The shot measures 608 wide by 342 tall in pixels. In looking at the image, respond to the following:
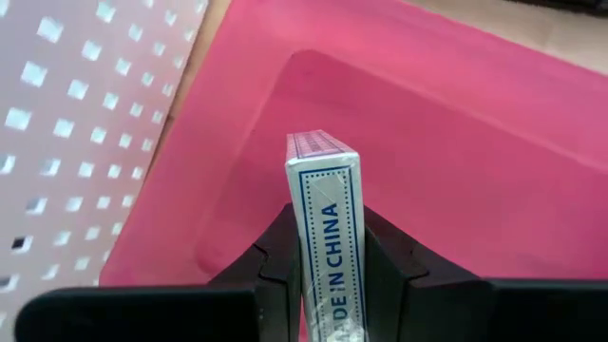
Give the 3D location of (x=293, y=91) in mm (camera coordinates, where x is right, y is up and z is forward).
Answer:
(-7, 53, 209)

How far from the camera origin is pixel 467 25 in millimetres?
190

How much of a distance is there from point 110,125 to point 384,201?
16.6cm

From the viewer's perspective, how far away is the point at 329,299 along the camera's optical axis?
81 mm

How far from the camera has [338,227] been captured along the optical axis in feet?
0.254

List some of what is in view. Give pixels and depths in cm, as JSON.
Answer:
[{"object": "small card pack", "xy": [323, 209], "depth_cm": 7.7}]

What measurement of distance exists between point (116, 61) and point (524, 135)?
0.763ft

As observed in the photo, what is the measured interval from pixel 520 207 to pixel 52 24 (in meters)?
0.250

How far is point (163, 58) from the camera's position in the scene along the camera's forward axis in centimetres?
19.3

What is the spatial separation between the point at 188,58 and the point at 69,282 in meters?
0.163

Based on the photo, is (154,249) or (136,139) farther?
(154,249)

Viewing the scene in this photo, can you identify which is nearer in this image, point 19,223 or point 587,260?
point 19,223

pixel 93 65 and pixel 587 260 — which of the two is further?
pixel 587 260

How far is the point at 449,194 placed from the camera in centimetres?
18.7

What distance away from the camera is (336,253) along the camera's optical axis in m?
0.079

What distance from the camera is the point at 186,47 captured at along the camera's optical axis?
21.0 cm

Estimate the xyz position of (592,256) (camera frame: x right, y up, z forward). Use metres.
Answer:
(0.160, -0.047, 0.170)

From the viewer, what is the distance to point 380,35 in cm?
19.6
